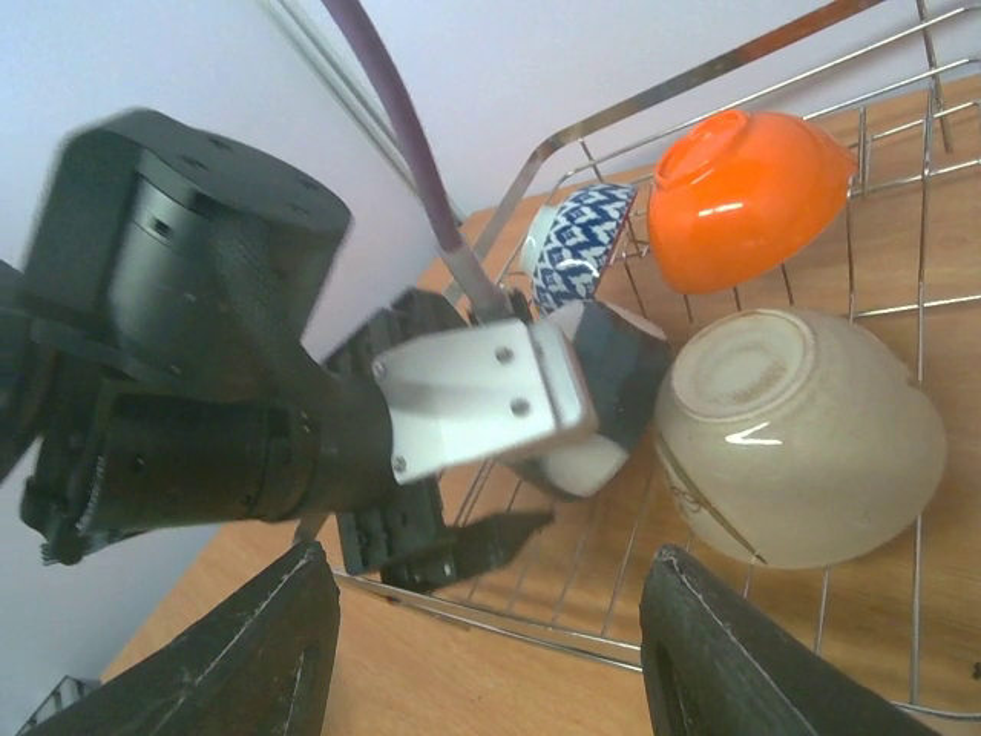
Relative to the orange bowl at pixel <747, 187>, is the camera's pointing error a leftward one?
yes
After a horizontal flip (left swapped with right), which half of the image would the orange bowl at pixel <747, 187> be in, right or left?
left
